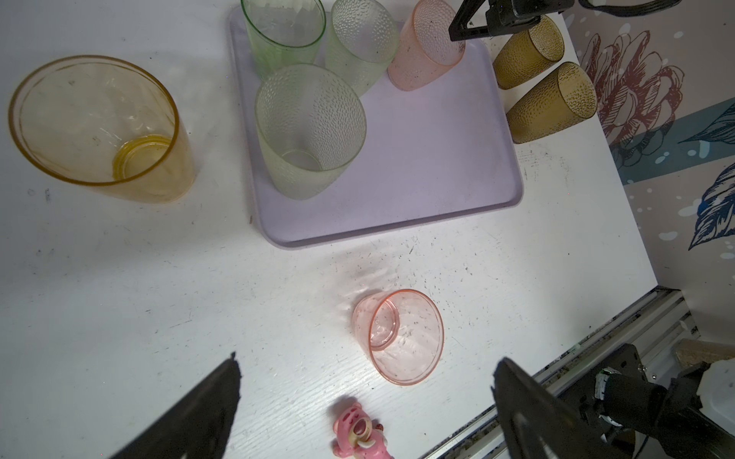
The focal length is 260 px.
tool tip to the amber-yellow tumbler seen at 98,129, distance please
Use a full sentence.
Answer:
The gap between the jaw tips and the amber-yellow tumbler seen at 98,129 is about 27.0 cm.
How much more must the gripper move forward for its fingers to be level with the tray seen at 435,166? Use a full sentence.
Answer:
The gripper's remaining advance to be level with the tray seen at 435,166 is 28.9 cm.
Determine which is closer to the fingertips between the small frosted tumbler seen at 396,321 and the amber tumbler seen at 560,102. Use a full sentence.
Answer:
For the small frosted tumbler seen at 396,321 versus the amber tumbler seen at 560,102, the item nearer the tool tip is the small frosted tumbler.
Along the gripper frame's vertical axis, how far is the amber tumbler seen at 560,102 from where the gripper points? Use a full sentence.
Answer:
The up/down offset of the amber tumbler seen at 560,102 from the tool axis, in the tool frame, is 6.9 cm up.
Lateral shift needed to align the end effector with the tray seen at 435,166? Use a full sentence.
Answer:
With respect to the gripper tips, the lateral displacement of the tray seen at 435,166 is 9.9 cm to the right.
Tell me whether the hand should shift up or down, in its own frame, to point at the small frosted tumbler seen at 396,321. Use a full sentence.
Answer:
In gripper coordinates, pointing straight at the small frosted tumbler seen at 396,321 requires the gripper to move down.
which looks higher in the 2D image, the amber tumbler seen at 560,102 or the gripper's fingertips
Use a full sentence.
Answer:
The amber tumbler seen at 560,102 is higher in the 2D image.
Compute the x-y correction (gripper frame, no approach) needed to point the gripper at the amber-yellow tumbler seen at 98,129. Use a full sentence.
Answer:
In the gripper frame, pointing the fingers straight at the amber-yellow tumbler seen at 98,129 calls for a shift of 21.2 cm to the left and 5.8 cm up.
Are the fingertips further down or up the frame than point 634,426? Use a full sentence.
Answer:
The fingertips are further up in the frame.
